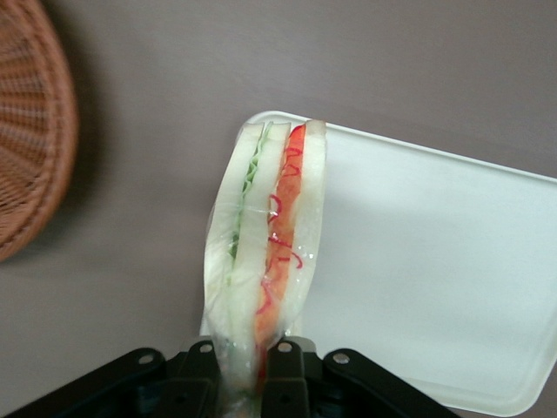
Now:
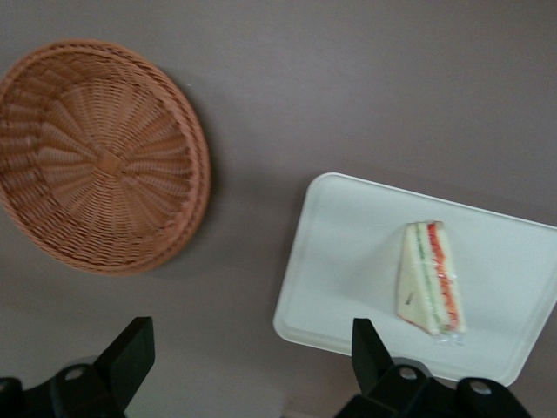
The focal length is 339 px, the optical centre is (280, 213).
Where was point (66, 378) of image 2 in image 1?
on the gripper
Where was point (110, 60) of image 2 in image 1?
out of view
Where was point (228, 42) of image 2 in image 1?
out of view
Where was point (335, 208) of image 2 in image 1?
hidden
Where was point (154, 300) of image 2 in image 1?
[25, 314]
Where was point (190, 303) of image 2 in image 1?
[79, 315]
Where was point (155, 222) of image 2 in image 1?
[9, 194]
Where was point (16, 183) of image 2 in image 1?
out of view
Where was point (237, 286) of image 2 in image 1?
[146, 287]
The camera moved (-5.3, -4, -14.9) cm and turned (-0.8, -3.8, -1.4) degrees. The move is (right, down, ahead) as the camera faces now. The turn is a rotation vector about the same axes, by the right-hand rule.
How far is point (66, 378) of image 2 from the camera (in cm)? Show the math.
Match in image 1: it moves with the camera, so can't triangulate
Estimated depth ~ 10.0 cm
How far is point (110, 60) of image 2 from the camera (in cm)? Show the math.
Match in image 1: out of view, so can't triangulate
Estimated depth ~ 38.9 cm
